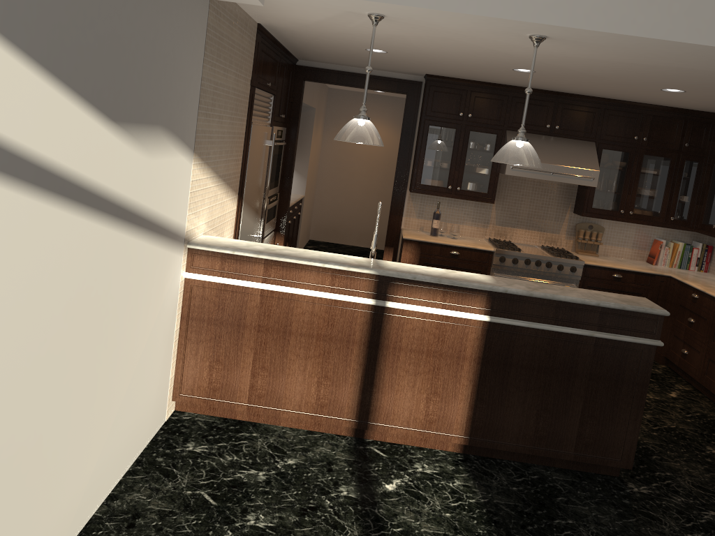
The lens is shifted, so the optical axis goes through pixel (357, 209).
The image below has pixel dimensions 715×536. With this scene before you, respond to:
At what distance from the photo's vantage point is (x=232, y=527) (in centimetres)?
284

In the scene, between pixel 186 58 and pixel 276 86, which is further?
pixel 276 86

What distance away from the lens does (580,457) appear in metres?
3.71

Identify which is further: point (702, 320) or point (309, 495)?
point (702, 320)

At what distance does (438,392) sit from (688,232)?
4509 mm

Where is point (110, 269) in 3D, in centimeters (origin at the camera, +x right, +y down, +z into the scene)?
(-104, 25, 261)

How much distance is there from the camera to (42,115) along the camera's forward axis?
1928 mm

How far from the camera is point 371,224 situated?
10.5 m

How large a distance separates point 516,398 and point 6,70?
316 centimetres

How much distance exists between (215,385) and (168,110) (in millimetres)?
1731

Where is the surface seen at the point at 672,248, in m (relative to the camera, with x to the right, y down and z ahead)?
(3.39, 0.42, 6.65)

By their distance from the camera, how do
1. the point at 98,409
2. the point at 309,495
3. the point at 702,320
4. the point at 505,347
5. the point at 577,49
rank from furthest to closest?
the point at 702,320, the point at 577,49, the point at 505,347, the point at 309,495, the point at 98,409

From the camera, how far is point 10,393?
6.44 feet

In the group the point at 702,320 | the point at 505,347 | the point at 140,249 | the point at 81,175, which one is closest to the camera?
the point at 81,175

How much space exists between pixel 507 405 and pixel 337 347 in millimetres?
1077

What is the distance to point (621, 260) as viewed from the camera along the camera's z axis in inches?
264

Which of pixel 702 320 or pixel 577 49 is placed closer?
pixel 577 49

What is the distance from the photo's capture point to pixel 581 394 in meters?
3.68

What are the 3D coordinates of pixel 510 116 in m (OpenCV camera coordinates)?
(1.60, -0.98, 6.46)

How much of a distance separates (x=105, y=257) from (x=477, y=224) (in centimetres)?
498

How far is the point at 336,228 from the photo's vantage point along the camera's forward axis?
10551 millimetres

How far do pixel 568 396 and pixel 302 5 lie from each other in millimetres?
2853

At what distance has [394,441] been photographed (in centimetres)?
384
